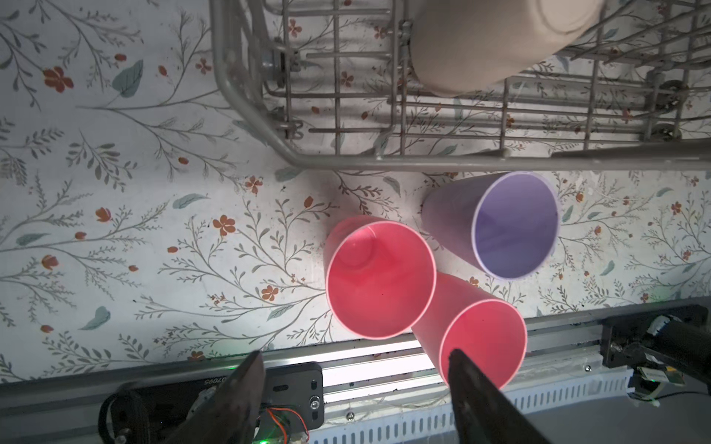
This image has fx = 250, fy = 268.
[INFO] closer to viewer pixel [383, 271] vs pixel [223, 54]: pixel [223, 54]
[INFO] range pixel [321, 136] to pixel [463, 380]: 22.2cm
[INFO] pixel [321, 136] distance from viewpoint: 24.9cm
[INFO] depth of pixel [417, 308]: 17.8cm
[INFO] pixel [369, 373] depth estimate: 29.5cm
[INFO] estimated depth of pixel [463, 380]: 8.2cm
